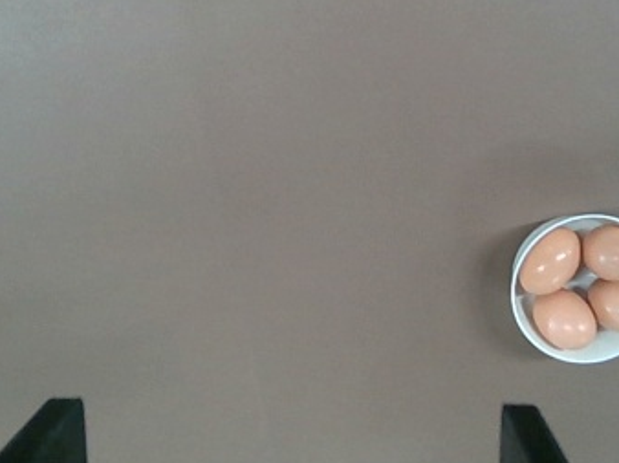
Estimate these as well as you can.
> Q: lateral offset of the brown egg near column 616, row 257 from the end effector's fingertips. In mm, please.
right by 217
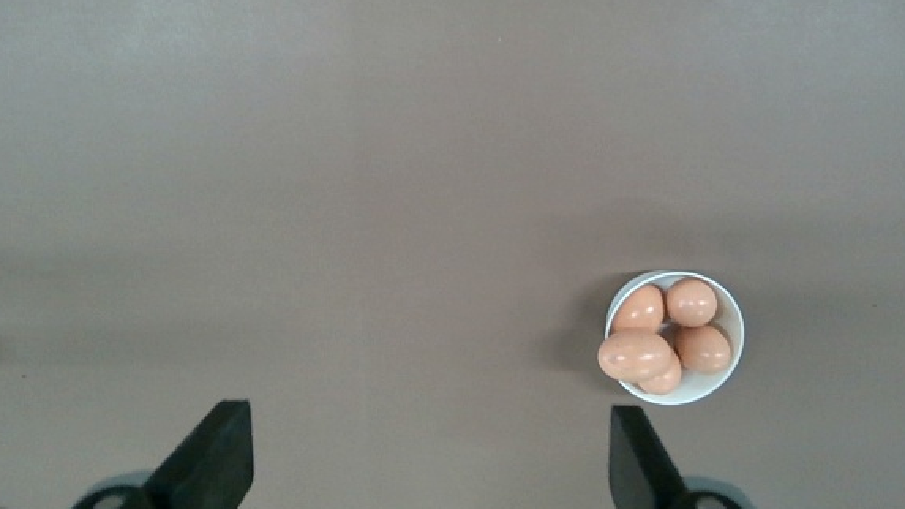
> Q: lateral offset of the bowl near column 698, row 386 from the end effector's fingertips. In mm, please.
right by 207
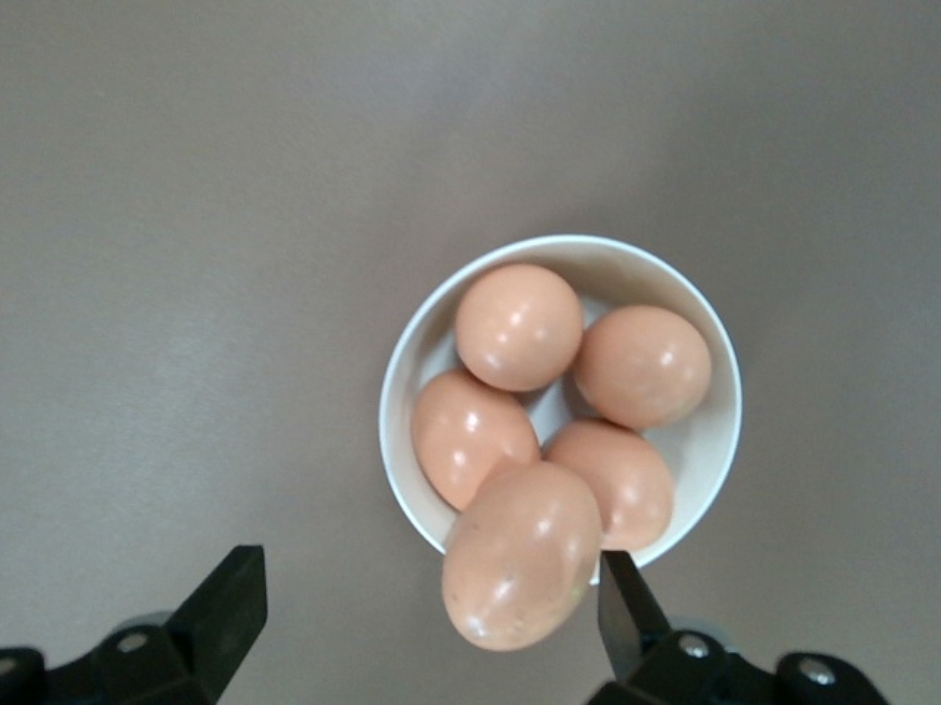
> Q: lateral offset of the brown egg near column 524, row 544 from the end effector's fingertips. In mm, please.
right by 25
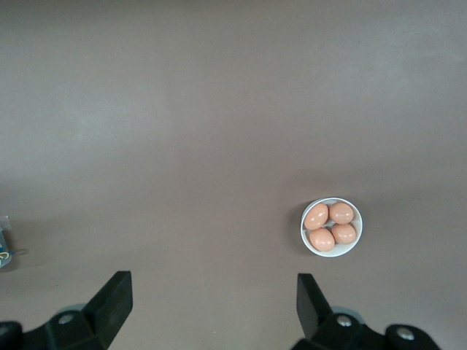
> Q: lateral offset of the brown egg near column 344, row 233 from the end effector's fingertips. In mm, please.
right by 224
